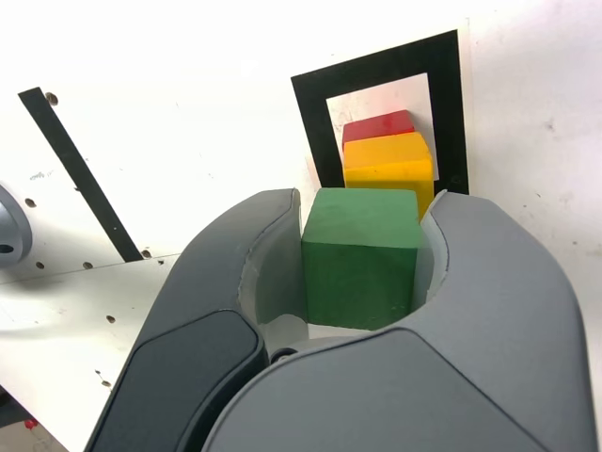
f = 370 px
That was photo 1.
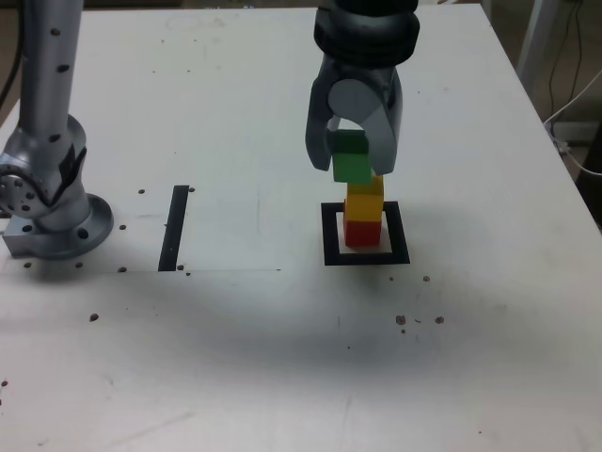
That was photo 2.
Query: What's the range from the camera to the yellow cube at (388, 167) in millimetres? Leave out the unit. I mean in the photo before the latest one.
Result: 161
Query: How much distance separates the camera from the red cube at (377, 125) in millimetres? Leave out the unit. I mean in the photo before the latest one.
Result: 219
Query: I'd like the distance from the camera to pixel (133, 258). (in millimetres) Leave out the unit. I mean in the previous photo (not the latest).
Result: 322
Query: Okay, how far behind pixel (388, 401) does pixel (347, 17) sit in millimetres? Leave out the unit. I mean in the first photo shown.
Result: 154
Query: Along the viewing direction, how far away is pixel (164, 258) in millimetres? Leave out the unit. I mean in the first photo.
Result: 317
